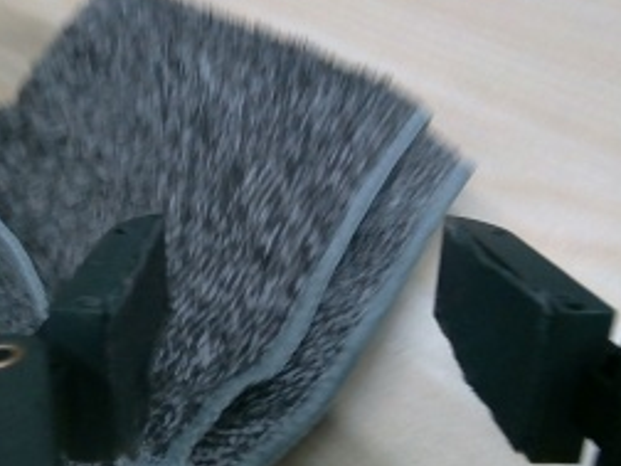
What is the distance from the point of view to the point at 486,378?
86 millimetres

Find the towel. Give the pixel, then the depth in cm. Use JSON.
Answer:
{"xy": [227, 183], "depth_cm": 15.6}

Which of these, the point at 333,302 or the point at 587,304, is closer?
the point at 587,304

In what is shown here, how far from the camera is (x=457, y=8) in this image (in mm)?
225

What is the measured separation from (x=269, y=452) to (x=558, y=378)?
0.071 meters

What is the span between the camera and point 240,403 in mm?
127

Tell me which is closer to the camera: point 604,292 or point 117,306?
point 117,306

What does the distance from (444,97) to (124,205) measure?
119 mm

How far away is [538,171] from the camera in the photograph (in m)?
0.179

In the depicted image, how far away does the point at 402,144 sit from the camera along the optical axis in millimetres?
157

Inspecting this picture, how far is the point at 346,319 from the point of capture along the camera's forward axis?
5.45 inches

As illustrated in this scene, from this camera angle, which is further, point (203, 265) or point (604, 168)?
point (604, 168)

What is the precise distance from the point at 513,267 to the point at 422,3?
17.8 centimetres

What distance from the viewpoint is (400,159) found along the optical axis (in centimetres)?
15.7

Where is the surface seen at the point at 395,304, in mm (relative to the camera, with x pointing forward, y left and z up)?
(153, -23, -20)

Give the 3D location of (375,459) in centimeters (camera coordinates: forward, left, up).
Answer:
(13.1, -1.5, -5.4)

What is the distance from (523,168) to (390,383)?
86 millimetres

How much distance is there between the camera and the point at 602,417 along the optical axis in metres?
0.072
